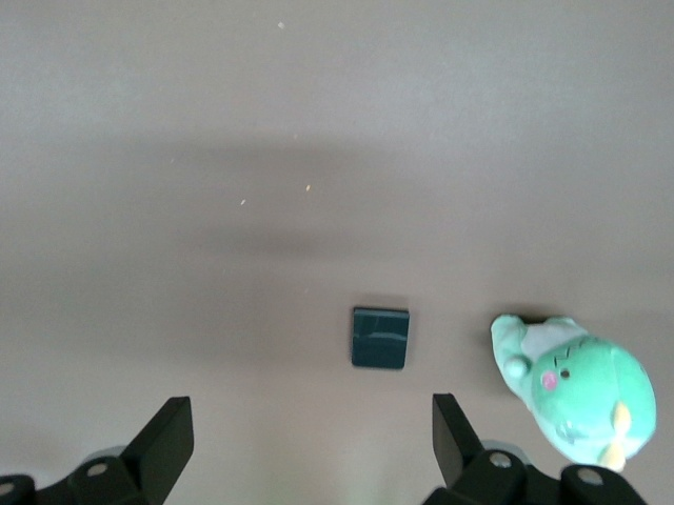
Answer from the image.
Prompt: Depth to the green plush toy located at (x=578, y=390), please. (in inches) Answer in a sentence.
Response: The distance from the camera to the green plush toy located at (x=578, y=390) is 14.2 in.

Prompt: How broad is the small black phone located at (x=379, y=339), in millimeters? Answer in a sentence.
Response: From the image, the width of the small black phone located at (x=379, y=339) is estimated at 70 mm.

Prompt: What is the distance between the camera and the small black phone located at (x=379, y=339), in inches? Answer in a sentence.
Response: The estimated depth of the small black phone located at (x=379, y=339) from the camera is 20.7 in.

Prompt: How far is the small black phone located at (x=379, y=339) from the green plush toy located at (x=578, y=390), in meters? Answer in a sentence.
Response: The vector from the small black phone located at (x=379, y=339) to the green plush toy located at (x=578, y=390) has a length of 0.232 m.

